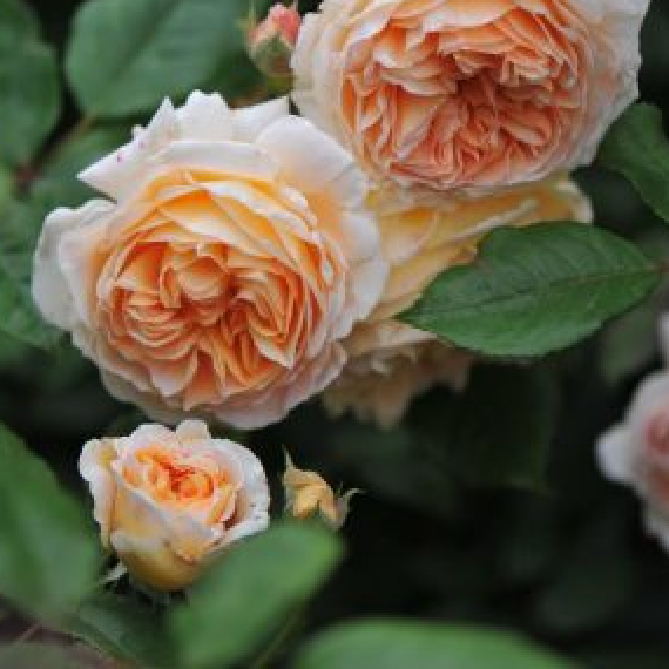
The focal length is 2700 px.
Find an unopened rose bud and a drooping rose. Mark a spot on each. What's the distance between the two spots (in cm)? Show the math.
Unopened rose bud: at (273, 41), depth ≈ 69.4 cm
Drooping rose: at (217, 264), depth ≈ 67.2 cm
Gap in the image plane ≈ 5.9 cm
Depth gap = 69.4 - 67.2 = 2.2 cm
Distance = √(gap in the image plane² + depth gap²) = √(5.9² + 2.2²) = 6.3 cm
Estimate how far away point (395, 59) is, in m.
0.68
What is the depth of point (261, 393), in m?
0.68
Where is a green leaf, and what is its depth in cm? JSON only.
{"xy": [536, 289], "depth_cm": 67.8}
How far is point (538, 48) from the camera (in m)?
0.67
